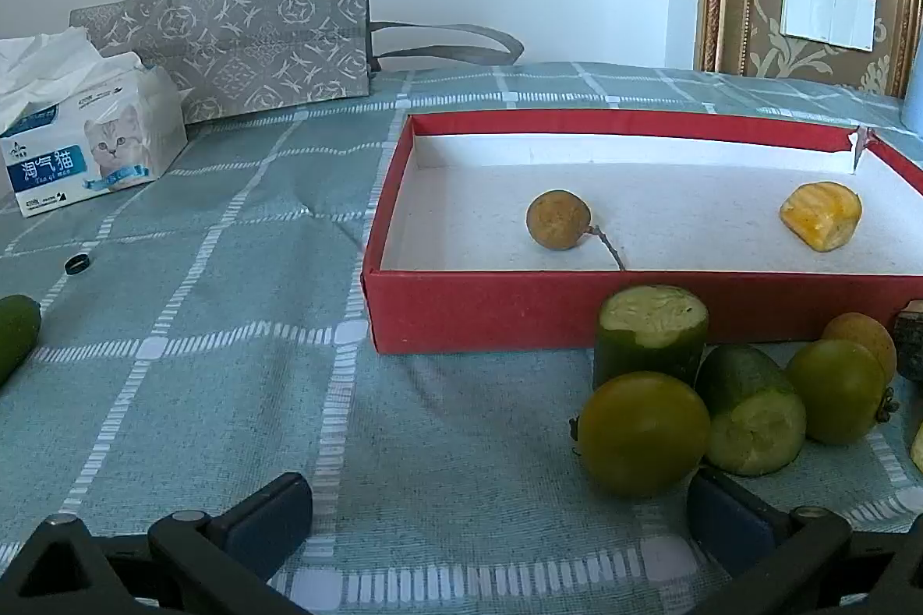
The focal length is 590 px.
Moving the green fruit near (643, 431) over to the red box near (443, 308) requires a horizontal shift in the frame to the left.
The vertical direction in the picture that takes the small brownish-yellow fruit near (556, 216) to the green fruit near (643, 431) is down.
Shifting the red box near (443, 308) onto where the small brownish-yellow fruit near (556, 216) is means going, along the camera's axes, 1.6 inches right, 1.6 inches up and 2.1 inches forward.
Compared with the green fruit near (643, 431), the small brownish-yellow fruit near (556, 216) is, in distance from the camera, farther.
